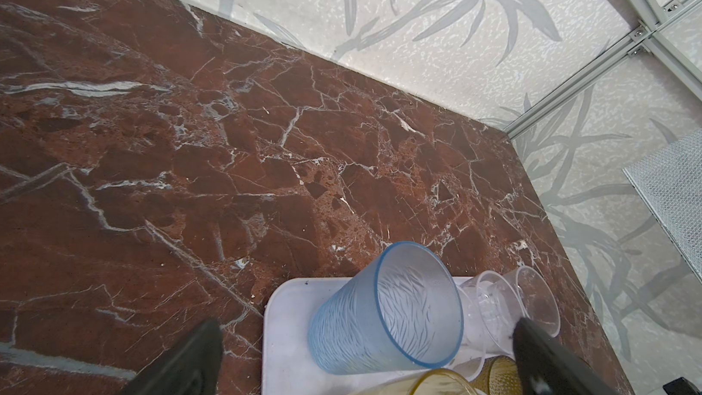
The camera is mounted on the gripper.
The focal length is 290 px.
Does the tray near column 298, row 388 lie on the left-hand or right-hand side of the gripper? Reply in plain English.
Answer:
Relative to my fingers, the tray near column 298, row 388 is on my left.
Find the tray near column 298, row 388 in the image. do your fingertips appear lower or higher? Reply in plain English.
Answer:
The fingertips are higher in the image.
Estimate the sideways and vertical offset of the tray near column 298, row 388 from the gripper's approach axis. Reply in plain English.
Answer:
The alignment correction needed for the tray near column 298, row 388 in the end effector's frame is 0.064 m left and 0.197 m down.
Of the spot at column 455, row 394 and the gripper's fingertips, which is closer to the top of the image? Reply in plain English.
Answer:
The gripper's fingertips are closer to the top edge than the spot at column 455, row 394.
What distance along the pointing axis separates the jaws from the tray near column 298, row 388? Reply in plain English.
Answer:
In the gripper's forward direction, the gap from the tips to the tray near column 298, row 388 measures 0.093 m.
